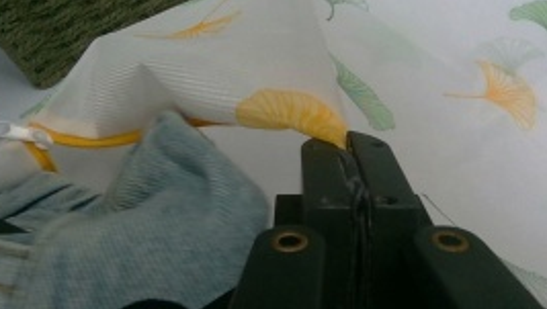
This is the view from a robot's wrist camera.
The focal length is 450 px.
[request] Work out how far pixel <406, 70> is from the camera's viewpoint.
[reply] 28.3 centimeters.
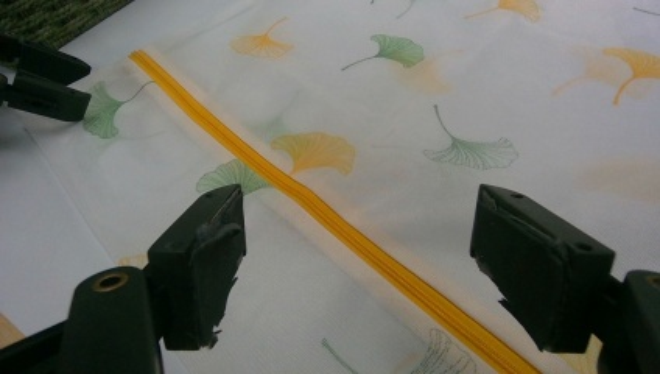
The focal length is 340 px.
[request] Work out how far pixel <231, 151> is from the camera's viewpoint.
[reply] 21.3 centimeters.
